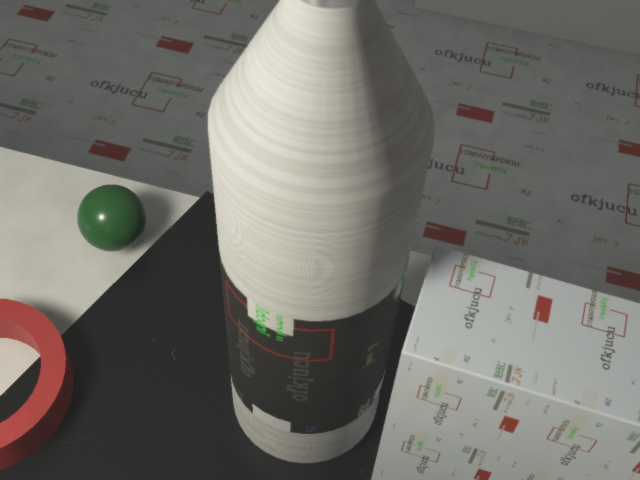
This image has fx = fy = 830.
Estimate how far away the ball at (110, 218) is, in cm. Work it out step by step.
Physical span ~ 4.3 cm
Opposite edges: (77, 218), (145, 218)
Apparent span = 145 - 77 = 68 px
Depth = focal length * physical span / apparent span = 830 * 4.3 / 68 = 52.5 cm
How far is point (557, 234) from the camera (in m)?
1.617
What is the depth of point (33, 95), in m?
1.791
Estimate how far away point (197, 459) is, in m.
0.479
